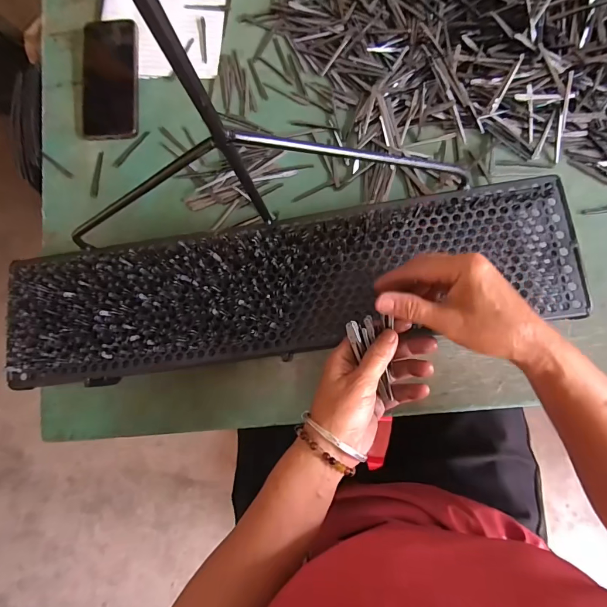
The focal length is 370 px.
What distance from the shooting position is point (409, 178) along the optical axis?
1.492 feet

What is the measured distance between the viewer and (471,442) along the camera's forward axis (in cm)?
44.4

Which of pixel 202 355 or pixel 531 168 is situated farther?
pixel 531 168

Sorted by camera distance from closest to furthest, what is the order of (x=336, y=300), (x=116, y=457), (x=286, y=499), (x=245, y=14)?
(x=286, y=499) → (x=336, y=300) → (x=245, y=14) → (x=116, y=457)

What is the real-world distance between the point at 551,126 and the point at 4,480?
5.226 ft

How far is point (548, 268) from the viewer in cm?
36.8

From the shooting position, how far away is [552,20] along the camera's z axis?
1.376 ft

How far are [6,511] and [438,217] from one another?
1.52m

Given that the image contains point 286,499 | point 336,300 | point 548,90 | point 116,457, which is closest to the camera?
point 286,499

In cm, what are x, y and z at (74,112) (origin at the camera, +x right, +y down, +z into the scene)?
(-31.5, -26.3, 50.8)

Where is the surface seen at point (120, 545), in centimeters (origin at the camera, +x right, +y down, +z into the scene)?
(-51.0, 67.4, 102.9)

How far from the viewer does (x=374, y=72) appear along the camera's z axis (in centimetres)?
47.0

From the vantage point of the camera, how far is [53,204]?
499mm

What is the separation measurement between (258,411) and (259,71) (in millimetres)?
445

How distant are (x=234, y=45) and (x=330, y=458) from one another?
1.763 ft

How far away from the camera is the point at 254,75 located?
1.639 ft

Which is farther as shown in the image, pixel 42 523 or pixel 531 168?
pixel 42 523

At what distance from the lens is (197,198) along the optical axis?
479mm

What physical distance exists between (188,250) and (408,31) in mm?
385

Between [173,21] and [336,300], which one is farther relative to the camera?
[173,21]

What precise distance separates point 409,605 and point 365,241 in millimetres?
294

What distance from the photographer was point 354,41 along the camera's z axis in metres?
0.47

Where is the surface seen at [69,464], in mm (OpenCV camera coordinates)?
(-688, 473, 1086)
